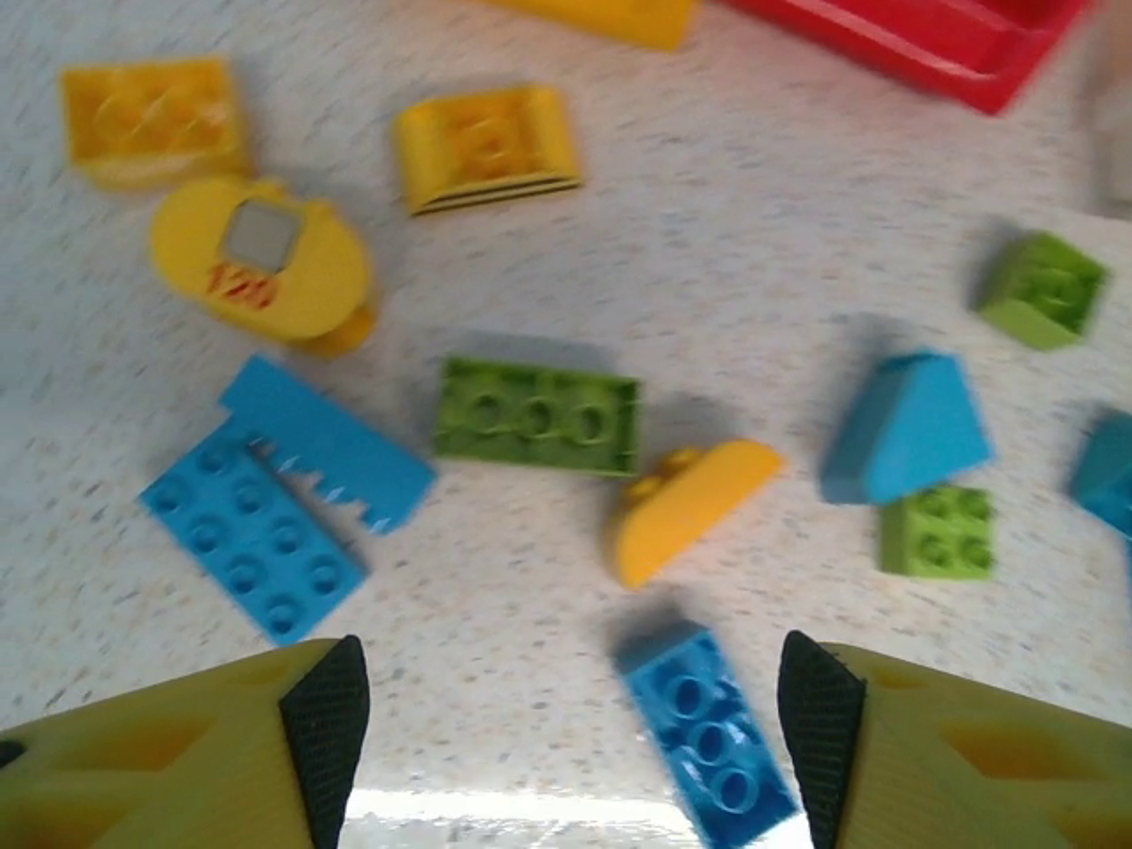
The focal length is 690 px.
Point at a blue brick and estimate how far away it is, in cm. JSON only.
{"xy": [678, 676], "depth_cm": 21.3}
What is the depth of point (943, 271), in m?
0.266
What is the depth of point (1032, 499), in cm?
26.0
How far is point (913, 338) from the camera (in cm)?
26.0
